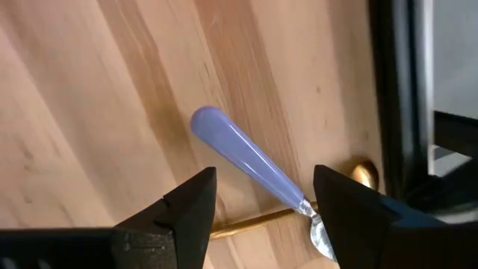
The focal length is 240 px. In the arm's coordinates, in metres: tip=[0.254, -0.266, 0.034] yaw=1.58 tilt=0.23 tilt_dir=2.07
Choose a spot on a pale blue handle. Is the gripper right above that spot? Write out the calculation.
Pale blue handle: at (214, 128)
Spot straight below the gripper: (250, 153)
Error right in the picture: about -0.021 m
Error up in the picture: about 0.017 m
Picture right, in the arm's axes = (cos(yaw), sin(yaw)) = (cos(1.58), sin(1.58)) = (-0.009, 1.000)
Picture up, in the arm's axes = (-sin(yaw), cos(yaw)) = (-1.000, -0.009)
Move = error right * picture right + error up * picture up = -0.021 * (-0.009, 1.000) + 0.017 * (-1.000, -0.009) = (-0.017, -0.021) m
New position = tip + move = (0.254, -0.266) + (-0.017, -0.021) = (0.237, -0.287) m
Length of the move = sqrt((-0.017)^2 + (-0.021)^2) = 0.027 m
Lined up (within 0.02 m)? 0.027 >= 0.02, so no
